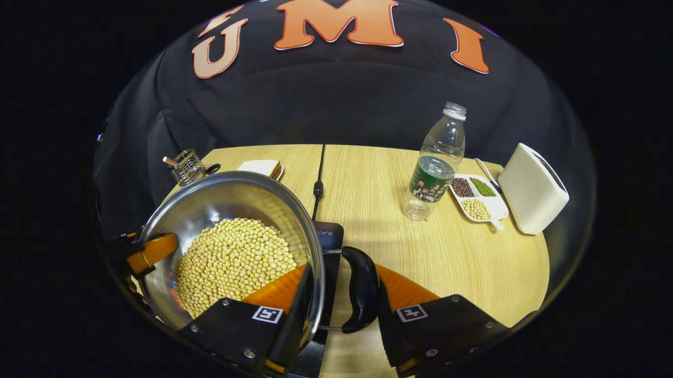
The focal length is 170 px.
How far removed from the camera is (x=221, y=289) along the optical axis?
0.467 feet

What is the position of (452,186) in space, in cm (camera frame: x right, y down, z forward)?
(28.6, -0.9, 34.9)

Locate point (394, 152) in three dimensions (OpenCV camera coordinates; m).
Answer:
(0.167, -0.121, 0.463)

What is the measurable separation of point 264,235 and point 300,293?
0.133 meters

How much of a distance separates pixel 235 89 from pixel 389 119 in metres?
0.487

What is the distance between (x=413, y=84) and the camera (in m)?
0.340

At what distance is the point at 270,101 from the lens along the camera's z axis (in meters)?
0.417

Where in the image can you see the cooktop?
[330, 234]

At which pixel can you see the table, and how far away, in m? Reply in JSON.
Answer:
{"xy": [379, 179], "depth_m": 0.380}

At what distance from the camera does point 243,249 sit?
188 millimetres

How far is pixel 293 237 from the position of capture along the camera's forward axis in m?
0.185

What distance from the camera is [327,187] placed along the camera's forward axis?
359 mm

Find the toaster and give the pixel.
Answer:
(533,189)

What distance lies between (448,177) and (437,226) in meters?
0.130

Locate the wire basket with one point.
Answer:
(186,165)

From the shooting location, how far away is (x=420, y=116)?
41.4 centimetres

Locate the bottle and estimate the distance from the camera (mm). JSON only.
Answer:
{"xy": [435, 163], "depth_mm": 208}

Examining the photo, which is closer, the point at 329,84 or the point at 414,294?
the point at 414,294

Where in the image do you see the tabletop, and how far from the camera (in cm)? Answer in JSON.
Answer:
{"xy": [448, 253], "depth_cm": 24.1}

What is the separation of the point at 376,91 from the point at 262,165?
1.182 ft

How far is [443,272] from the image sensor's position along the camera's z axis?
216 mm

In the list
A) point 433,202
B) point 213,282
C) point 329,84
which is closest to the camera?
point 213,282

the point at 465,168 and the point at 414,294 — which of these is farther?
the point at 465,168
